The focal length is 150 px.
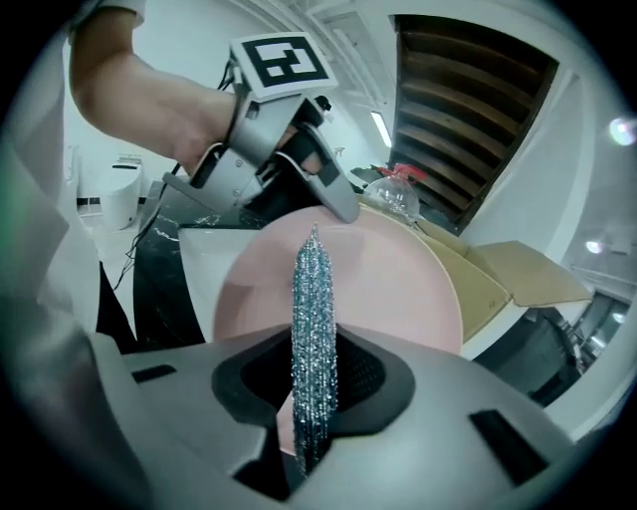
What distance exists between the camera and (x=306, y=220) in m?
0.154

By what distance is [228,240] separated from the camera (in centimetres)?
36.1

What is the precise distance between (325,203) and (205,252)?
0.979 ft

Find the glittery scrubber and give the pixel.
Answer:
(314,320)

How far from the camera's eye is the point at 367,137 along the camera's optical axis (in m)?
2.899

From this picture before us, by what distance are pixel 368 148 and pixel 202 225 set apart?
4.003 meters

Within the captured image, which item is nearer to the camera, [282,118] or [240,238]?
[282,118]

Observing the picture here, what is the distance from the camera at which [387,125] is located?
2206 mm

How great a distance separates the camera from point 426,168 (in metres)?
1.576

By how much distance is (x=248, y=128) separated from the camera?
0.240 ft

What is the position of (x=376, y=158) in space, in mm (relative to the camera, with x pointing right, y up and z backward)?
(1569, 2515, -3562)

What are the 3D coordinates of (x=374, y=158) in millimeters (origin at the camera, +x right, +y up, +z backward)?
(1487, 2468, -3506)

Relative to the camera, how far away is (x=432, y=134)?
3.957 feet

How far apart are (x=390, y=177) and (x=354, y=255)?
0.518 m

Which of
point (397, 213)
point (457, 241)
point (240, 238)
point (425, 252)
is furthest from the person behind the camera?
point (457, 241)

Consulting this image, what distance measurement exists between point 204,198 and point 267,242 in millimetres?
66

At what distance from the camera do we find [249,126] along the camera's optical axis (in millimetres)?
72

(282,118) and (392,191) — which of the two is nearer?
(282,118)
